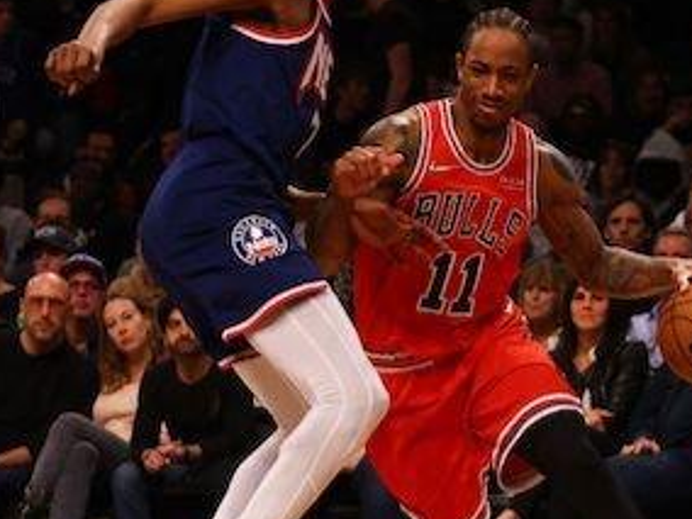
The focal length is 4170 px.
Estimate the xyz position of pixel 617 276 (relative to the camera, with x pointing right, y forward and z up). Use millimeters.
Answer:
(656, 10066, -41)

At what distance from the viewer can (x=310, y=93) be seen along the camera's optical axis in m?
9.29

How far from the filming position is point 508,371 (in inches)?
386

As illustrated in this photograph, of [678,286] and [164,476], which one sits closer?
[678,286]

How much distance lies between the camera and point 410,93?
2101 centimetres

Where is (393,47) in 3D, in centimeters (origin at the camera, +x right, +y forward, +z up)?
(24, 2096, 106)

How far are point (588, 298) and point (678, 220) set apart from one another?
1.59 meters

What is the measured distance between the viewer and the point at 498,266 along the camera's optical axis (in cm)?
988

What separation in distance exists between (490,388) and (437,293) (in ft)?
0.87

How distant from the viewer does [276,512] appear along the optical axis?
8910 millimetres

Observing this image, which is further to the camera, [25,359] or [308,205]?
[25,359]

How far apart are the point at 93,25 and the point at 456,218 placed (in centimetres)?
149

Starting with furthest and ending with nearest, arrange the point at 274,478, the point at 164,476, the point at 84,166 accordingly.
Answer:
1. the point at 84,166
2. the point at 164,476
3. the point at 274,478

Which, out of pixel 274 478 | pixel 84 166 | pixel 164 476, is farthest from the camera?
pixel 84 166

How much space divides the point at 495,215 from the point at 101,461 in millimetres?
6523

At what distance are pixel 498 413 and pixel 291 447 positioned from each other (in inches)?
36.3

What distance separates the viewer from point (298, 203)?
31.7ft

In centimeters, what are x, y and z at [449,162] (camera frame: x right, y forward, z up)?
(24, 975, 23)

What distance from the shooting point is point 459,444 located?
10.0 metres

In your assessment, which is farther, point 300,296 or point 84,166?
point 84,166

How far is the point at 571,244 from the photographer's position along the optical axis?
33.0 feet

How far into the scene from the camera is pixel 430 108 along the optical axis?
989 cm

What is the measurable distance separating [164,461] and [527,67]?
6.38m
